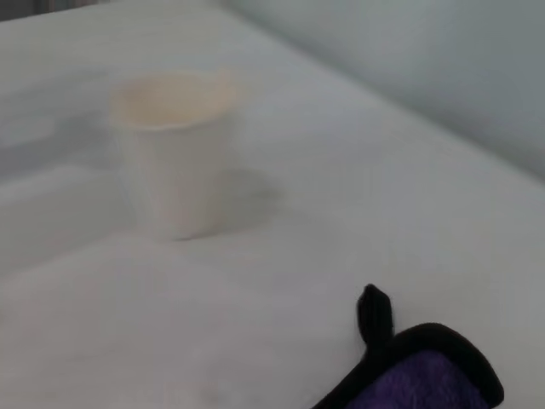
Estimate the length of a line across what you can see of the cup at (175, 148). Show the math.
True span ≈ 9.6 cm
Endpoints: (175, 72), (175, 239)
Span in pixels = 239 - 72 = 167 px
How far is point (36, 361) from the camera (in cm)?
24.5
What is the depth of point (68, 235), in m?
0.309
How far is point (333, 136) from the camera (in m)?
0.401
